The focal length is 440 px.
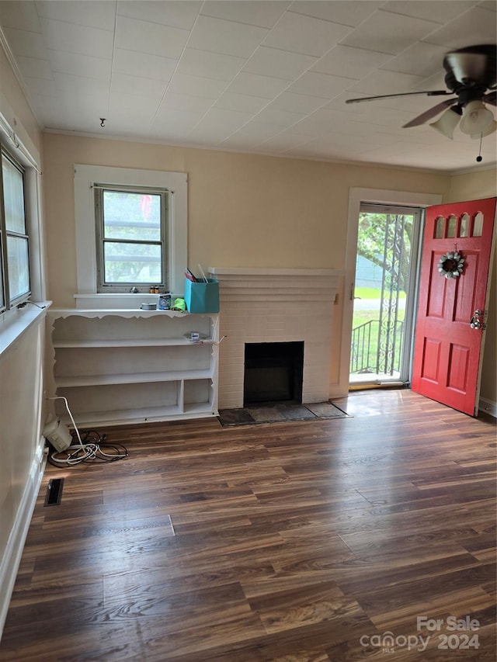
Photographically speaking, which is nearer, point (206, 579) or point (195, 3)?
point (195, 3)

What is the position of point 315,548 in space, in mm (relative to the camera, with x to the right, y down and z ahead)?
(348, 1126, 2277)

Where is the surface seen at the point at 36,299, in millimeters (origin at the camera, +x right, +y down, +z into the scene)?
(-1611, -236, 3336)

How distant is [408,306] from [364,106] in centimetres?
289

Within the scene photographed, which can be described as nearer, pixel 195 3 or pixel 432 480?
pixel 195 3

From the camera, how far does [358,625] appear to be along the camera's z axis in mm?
1810

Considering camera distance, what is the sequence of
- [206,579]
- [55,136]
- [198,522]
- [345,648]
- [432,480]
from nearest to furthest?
[345,648]
[206,579]
[198,522]
[432,480]
[55,136]

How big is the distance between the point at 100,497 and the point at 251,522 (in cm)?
96

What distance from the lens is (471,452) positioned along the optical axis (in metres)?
3.50

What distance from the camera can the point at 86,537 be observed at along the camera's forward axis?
2.32 metres

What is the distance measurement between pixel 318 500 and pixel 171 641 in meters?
1.26

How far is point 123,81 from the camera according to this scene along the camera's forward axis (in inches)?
99.1

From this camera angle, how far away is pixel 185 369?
13.8 ft

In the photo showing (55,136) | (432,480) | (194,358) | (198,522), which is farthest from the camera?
(194,358)

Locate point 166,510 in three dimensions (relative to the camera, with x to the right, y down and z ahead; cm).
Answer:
(-48, 105, 258)

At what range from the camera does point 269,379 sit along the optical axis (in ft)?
15.0

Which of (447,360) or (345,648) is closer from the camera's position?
(345,648)

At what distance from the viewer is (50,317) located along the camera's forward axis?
11.6 feet

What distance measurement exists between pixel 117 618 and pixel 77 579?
1.08 ft

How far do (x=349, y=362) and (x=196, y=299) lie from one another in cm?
197

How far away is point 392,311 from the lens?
17.1 feet

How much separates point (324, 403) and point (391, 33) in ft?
11.1

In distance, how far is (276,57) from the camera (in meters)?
2.16
